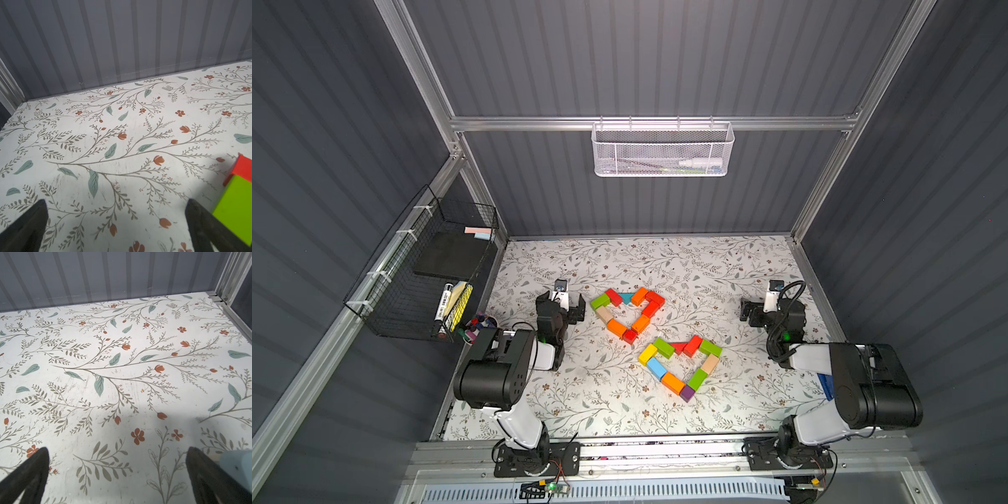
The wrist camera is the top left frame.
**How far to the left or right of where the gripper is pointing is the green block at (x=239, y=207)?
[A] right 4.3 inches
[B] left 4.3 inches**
A

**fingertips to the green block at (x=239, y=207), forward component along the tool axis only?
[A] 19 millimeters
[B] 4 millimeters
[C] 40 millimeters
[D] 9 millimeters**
A

